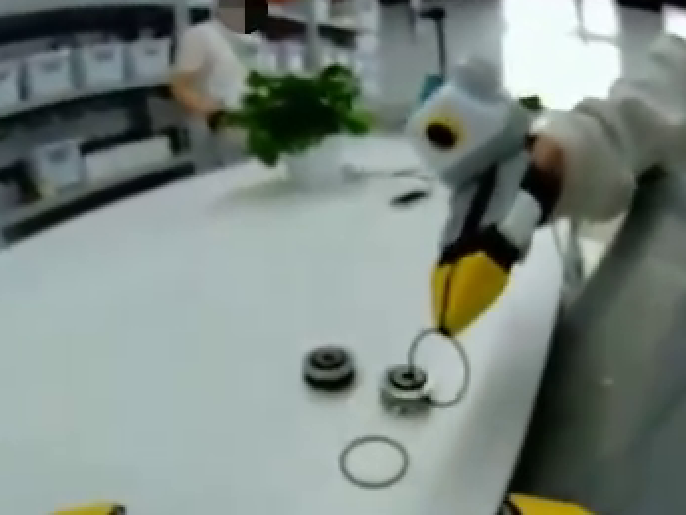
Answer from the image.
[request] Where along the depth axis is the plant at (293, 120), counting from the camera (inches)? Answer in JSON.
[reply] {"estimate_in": 36.6}
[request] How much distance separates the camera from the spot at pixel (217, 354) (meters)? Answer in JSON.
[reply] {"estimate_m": 0.374}
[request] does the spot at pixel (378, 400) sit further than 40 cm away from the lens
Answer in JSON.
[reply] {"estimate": false}
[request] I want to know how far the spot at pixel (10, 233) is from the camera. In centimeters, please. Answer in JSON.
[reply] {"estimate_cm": 203.3}
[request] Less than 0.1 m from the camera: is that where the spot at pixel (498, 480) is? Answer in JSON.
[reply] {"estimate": false}
